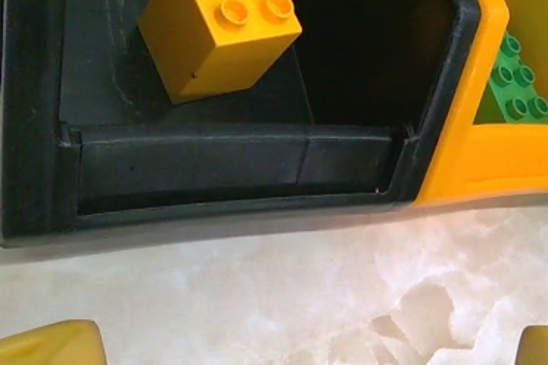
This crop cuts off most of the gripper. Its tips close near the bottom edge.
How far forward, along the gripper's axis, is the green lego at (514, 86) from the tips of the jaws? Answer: approximately 17.8 cm
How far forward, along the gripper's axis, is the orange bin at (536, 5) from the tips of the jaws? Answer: approximately 20.8 cm
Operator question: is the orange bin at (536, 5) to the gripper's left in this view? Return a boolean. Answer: false
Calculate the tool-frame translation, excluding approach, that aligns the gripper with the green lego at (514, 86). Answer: 9.3 cm to the right; 2.0 cm down
